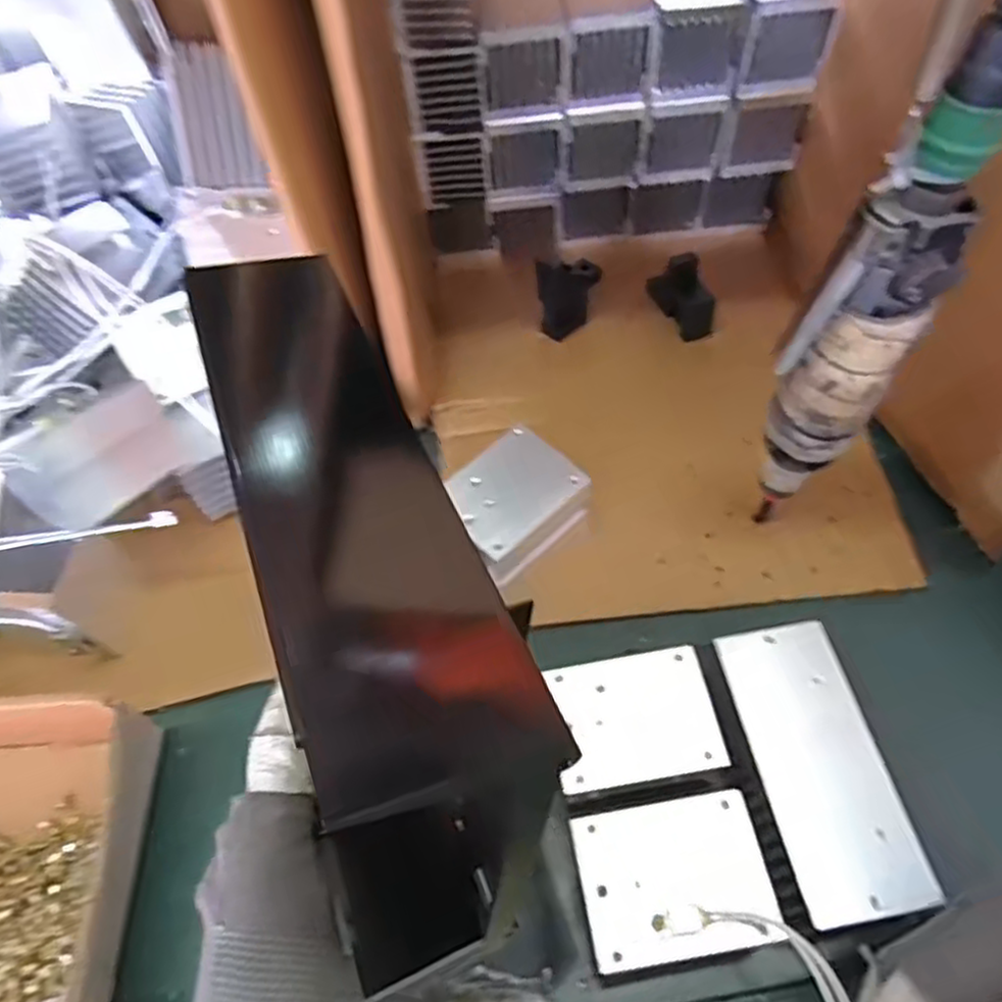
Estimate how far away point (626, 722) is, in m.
0.326
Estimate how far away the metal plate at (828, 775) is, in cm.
31.0
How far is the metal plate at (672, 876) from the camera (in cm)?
29.1
